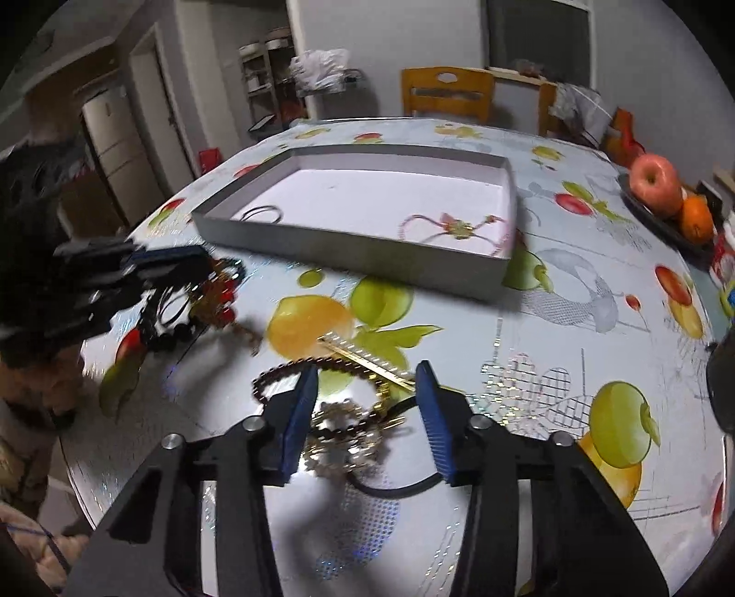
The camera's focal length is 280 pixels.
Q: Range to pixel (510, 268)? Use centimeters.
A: roughly 19 centimeters
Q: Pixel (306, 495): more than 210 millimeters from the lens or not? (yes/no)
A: no
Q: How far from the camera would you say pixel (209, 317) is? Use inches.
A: roughly 6 inches
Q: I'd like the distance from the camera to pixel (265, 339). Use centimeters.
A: roughly 17 centimeters
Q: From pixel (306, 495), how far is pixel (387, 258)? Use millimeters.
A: roughly 142 millimeters
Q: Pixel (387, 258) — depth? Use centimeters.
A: roughly 18 centimeters
